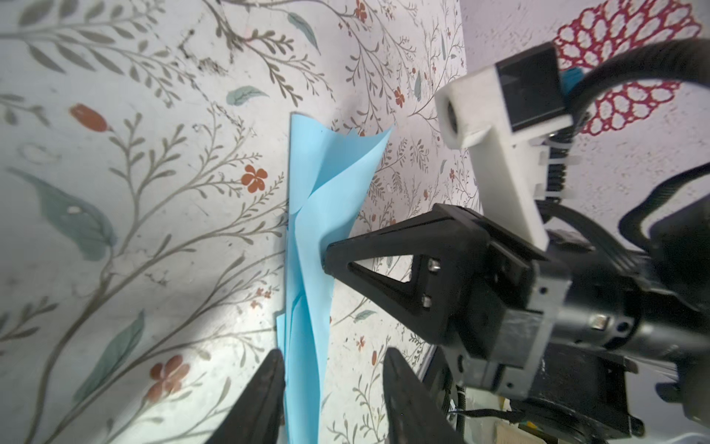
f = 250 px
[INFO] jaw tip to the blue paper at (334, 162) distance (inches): 4.3
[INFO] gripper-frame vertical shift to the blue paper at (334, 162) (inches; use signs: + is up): 1.8
